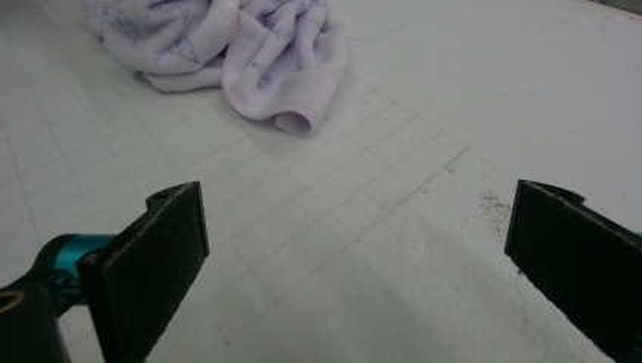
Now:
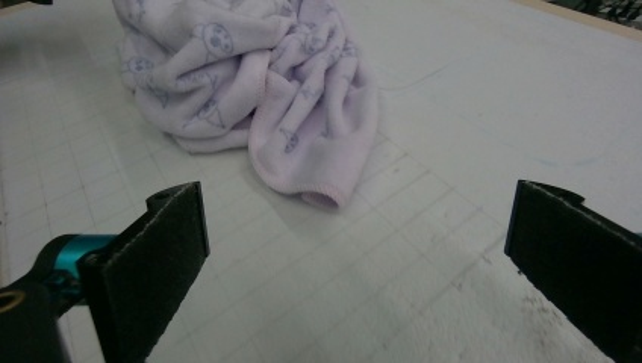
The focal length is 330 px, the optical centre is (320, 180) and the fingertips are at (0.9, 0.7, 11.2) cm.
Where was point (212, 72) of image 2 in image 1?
[183, 6]
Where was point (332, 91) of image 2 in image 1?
[303, 33]
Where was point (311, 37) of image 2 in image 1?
out of view
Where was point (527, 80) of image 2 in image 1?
[484, 32]
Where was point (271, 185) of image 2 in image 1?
[245, 114]
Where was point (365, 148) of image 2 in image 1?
[335, 78]
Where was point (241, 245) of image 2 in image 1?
[217, 166]
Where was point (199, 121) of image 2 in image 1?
[171, 55]
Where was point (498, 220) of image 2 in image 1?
[460, 139]
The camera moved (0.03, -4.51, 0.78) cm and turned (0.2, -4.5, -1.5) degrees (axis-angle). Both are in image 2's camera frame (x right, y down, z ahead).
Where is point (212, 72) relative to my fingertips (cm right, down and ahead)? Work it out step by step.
Same point in image 1: (183, 6)
Lens distortion: small
Corrected for the turn = (183, 6) rotated by (-0.2, 4.5, 1.5) degrees = (217, 9)
Shift in y = 9 - 72 = -63 px
Pixels from centre = 9 - 180 = -171 px
Depth = (focal length × move down - pixels from centre × move ahead) / shift = (330 × (-4.51) - (-171) × 0.78) / (-63) = (-1488.3 - (-133.38)) / (-63) = -1354.92 / (-63) = 21.5 cm
Right of the camera = (x - centre x) × depth / focal length = (212 - 320) × 21.5 / 330 = -7.0 cm
Down from the camera = (y - centre y) × depth / focal length = (72 - 180) × 21.5 / 330 = -7.0 cm
Offset = (right, down, depth) - fingertips = (-7.0, -7.0, 21.5) - (0.9, 0.7, 11.2) = (-7.9, -7.7, 10.3) cm
Between the fingers? no
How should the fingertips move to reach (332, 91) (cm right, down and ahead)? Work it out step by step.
Same point in image 1: (303, 33)
Lens distortion: small
Corrected for the turn = (303, 33) rotated by (-0.2, 4.5, 1.5) degrees = (333, 34)
Shift in y = 34 - 91 = -57 px
Pixels from centre = 34 - 180 = -146 px
Depth = (focal length × move down - pixels from centre × move ahead) / shift = (330 × (-4.51) - (-146) × 0.78) / (-57) = (-1488.3 - (-113.88)) / (-57) = -1374.42 / (-57) = 24.1 cm
Right of the camera = (x - centre x) × depth / focal length = (332 - 320) × 24.1 / 330 = 0.9 cm
Down from the camera = (y - centre y) × depth / focal length = (91 - 180) × 24.1 / 330 = -6.5 cm
Offset = (right, down, depth) - fingertips = (0.9, -6.5, 24.1) - (0.9, 0.7, 11.2) = (0.0, -7.2, 12.9) cm
Between the fingers? no
